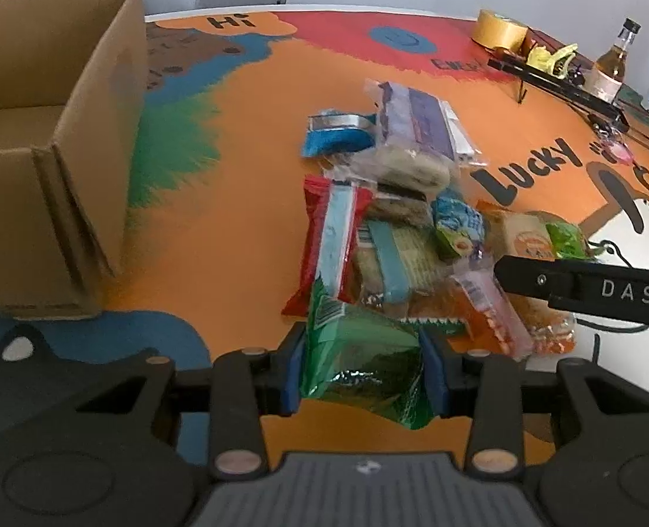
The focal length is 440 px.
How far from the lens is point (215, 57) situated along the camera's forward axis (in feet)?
1.272

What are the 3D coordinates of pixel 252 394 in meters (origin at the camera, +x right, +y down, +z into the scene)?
(-0.015, 0.026, 0.085)

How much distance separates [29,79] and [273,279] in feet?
0.828

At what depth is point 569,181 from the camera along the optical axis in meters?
0.359

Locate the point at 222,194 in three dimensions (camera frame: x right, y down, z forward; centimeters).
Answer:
(-6.3, -4.1, 26.4)

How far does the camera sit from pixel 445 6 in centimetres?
110.2

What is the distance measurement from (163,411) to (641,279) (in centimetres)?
15.8

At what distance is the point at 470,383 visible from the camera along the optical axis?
0.098m

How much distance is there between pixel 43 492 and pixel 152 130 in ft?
0.957

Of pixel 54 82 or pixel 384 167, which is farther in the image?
pixel 54 82

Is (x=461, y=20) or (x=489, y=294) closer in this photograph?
(x=489, y=294)

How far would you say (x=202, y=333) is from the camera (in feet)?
0.661

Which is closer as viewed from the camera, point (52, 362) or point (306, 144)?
point (52, 362)

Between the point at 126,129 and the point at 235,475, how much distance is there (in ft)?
0.697

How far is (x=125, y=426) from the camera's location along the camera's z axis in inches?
2.70

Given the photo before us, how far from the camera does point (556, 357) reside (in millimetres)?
222

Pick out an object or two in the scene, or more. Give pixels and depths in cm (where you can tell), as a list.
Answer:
- green foil snack packet (366, 354): 13.3 cm
- black stand (566, 89): 51.8 cm
- small glass bottle (616, 66)
- tape roll (501, 30): 55.0 cm
- open cardboard box (13, 166): 11.3 cm

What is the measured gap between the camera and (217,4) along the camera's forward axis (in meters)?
1.773
